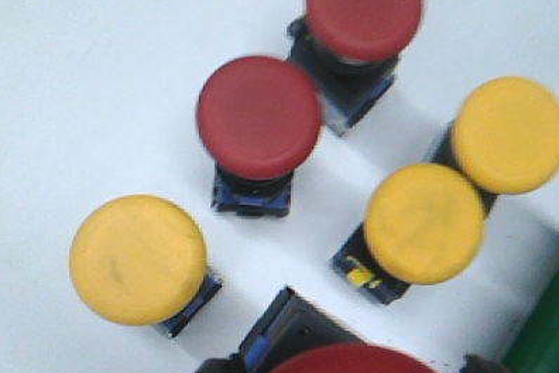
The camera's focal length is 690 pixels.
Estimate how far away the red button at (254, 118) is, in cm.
20.4
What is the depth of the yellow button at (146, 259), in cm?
19.3
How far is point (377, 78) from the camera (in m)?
0.26
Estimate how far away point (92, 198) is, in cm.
27.3
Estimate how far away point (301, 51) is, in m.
0.25
